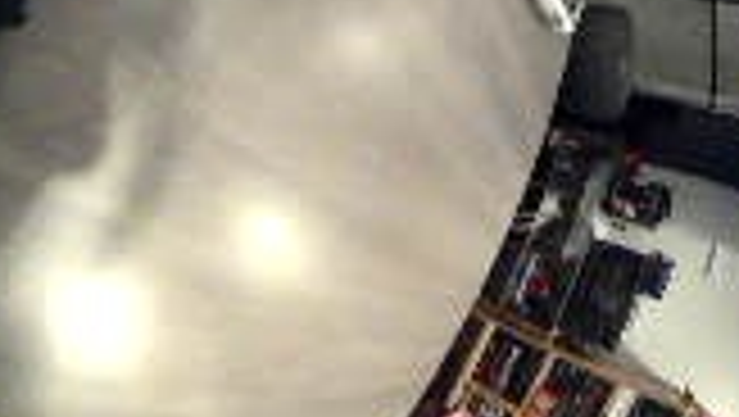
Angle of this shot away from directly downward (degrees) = 48
